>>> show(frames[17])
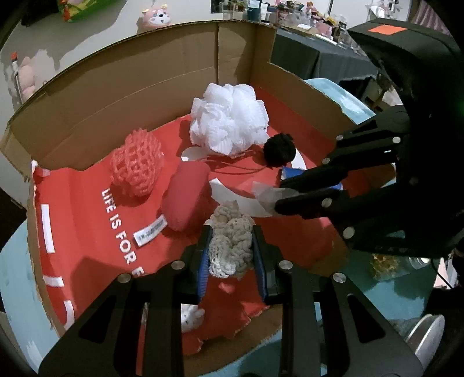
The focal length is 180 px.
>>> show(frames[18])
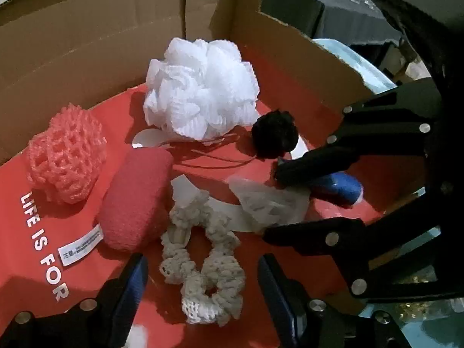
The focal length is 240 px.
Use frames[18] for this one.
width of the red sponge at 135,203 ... 4.0 centimeters
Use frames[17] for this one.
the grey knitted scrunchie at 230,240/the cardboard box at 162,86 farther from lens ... The cardboard box
